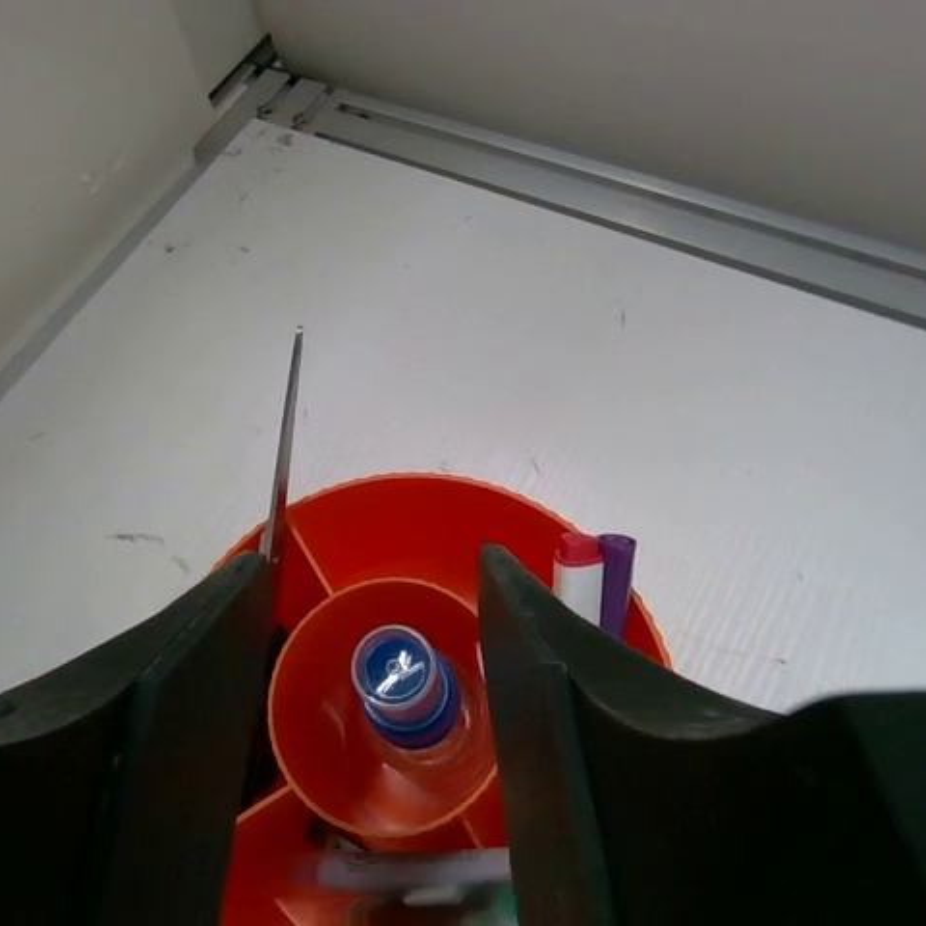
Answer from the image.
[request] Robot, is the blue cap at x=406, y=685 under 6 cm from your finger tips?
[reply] Yes
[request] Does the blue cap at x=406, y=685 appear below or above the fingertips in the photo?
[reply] Below
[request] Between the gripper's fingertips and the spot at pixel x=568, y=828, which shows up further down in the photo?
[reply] The spot at pixel x=568, y=828
